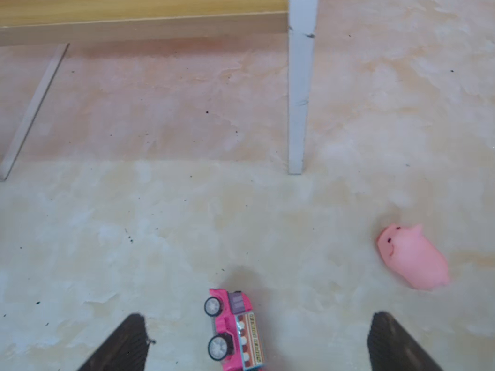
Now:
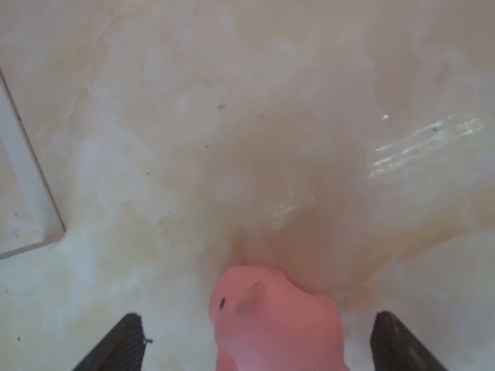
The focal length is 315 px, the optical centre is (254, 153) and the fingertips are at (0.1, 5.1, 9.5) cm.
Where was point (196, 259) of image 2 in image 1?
[370, 218]
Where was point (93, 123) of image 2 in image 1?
[339, 138]
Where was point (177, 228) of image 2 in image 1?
[365, 200]
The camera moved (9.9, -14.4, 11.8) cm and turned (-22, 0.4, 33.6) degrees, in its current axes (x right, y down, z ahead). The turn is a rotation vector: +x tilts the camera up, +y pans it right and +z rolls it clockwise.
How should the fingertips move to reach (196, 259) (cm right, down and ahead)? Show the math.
Same point in image 1: (370, 218)
Lens distortion: small
With the camera's turn undone = (370, 218) rotated by (22, -0.4, -33.6) degrees = (353, 25)
Disparity in y = 25 - 259 = -234 px
Pixels from centre = 25 - 153 = -128 px
Depth = (focal length * move down - pixels from centre * move ahead) / disparity = (315 * (-14.4) - (-128) * 11.8) / (-234) = (-4536 - (-1510.4)) / (-234) = -3025.6 / (-234) = 12.9 cm
Right of the camera ≈ -2.4 cm
Down from the camera ≈ 4.1 cm
From the fingertips = (right, down, depth) - fingertips = (-2.4, 4.1, 12.9) - (0.1, 5.1, 9.5) = (-2.5, -1.0, 3.4) cm
Is that point where the fingertips would close? no
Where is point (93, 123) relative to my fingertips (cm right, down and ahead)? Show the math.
Same point in image 1: (339, 138)
Lens distortion: small
With the camera's turn undone = (339, 138) rotated by (22, -0.4, -33.6) degrees = (284, -37)
Disparity in x = 284 - 93 = 191 px
Pixels from centre = 284 - 254 = 30 px
Depth = (focal length * move right - pixels from centre * move ahead) / disparity = (315 * 9.9 - 30 * 11.8) / 191 = (3118.5 - 354) / 191 = 2764.5 / 191 = 14.5 cm
Right of the camera = (x - centre x) * depth / focal length = (93 - 254) * 14.5 / 315 = -7.4 cm
Down from the camera = (y - centre y) * depth / focal length = (123 - 153) * 14.5 / 315 = -1.4 cm
From the fingertips = (right, down, depth) - fingertips = (-7.4, -1.4, 14.5) - (0.1, 5.1, 9.5) = (-7.5, -6.5, 5.0) cm
Is that point where the fingertips would close? no
